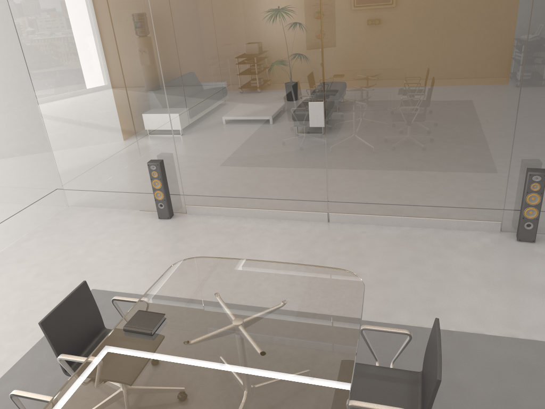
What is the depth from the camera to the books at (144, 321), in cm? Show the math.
Edge pixels: (123, 329), (164, 314)
Real size across the line of sight ≈ 25.1 cm
Size in the image = √((164 − 123)² + (329 − 314)²) = 44 px
Focal length ≈ 470 px
Distance from the camera = focal length × real size ÷ size in the image = 470 × 25.1 ÷ 44 = 268.1 cm
